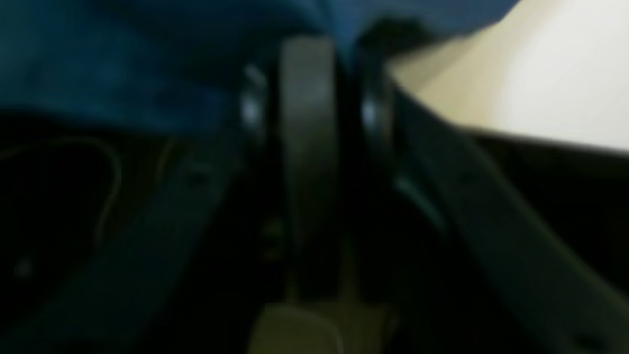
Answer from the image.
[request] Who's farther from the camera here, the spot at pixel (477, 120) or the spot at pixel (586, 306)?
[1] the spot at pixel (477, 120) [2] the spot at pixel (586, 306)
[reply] 1
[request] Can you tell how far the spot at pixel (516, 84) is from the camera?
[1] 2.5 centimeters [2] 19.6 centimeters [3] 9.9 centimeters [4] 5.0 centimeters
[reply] 2
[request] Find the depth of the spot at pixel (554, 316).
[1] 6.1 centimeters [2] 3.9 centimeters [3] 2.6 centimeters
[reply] 1
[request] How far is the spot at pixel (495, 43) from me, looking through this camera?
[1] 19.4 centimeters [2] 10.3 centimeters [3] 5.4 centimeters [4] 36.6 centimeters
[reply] 1
